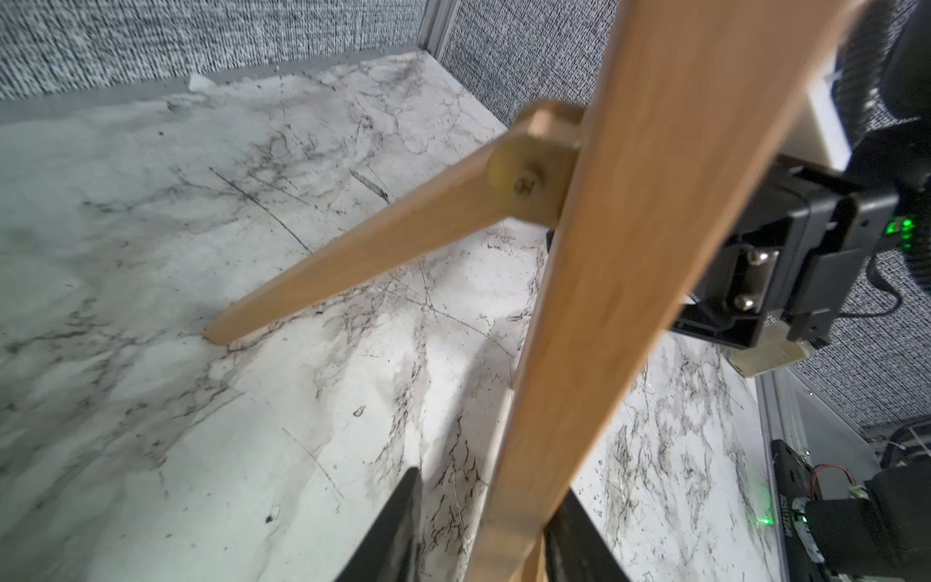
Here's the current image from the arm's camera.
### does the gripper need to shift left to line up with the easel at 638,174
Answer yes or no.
no

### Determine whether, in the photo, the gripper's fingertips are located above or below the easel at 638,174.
below

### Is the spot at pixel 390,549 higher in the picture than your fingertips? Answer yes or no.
no

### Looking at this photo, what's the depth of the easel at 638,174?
approximately 0.036 m

